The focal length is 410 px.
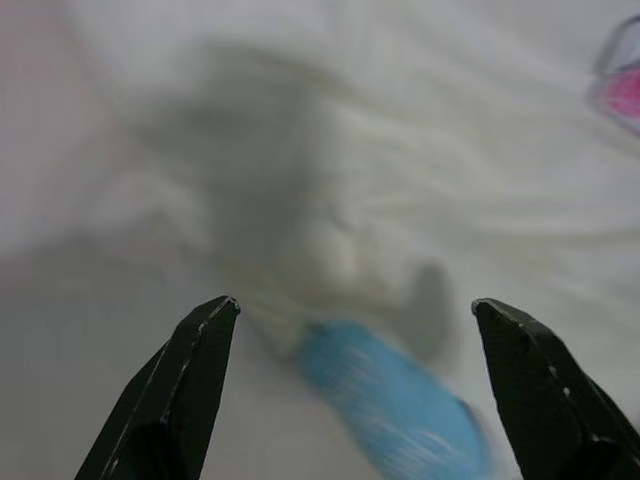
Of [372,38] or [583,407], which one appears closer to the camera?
[583,407]

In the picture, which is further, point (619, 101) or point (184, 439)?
point (619, 101)

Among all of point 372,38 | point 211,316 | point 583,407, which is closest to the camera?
point 583,407

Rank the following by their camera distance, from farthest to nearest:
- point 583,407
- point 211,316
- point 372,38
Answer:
point 372,38 → point 211,316 → point 583,407

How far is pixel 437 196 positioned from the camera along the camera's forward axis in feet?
0.537

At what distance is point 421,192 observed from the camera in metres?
0.163

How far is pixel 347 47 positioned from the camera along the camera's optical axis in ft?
0.490

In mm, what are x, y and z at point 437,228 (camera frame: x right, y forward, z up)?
(46, 168, 4)

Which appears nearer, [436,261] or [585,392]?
[585,392]

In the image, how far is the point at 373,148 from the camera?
0.157m

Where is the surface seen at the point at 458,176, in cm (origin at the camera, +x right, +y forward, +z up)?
(5.3, 16.2, 2.5)

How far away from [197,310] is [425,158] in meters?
0.105

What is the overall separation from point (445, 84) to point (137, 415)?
0.146m

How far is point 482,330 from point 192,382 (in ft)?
0.245

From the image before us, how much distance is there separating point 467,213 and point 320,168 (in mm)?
63

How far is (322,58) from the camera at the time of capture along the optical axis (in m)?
0.150

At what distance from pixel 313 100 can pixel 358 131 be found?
0.020 metres

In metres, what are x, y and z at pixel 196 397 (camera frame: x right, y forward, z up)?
(-0.025, 0.079, -0.031)

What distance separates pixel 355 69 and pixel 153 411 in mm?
130

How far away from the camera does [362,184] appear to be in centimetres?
16.1

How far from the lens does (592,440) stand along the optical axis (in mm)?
65

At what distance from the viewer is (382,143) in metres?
0.157

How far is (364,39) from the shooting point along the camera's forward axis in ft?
0.491
